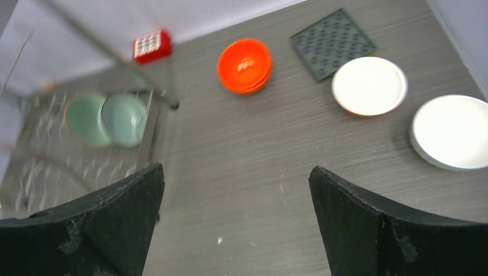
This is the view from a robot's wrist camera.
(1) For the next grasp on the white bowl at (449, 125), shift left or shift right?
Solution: right
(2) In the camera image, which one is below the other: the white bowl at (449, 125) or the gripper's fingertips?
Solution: the gripper's fingertips
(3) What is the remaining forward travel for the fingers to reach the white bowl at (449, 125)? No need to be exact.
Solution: 18 cm
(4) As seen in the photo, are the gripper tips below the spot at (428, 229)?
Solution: no
